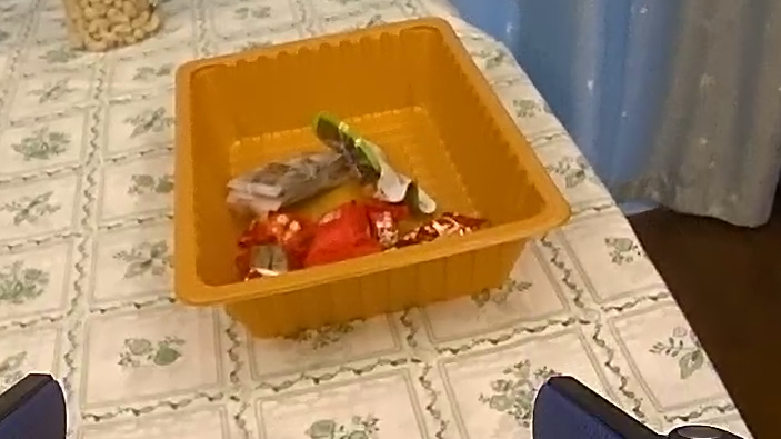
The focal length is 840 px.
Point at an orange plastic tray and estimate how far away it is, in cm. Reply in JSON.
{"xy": [403, 83], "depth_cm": 65.1}
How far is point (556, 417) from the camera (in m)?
0.120
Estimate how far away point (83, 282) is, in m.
0.546
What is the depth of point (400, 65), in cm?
64.4
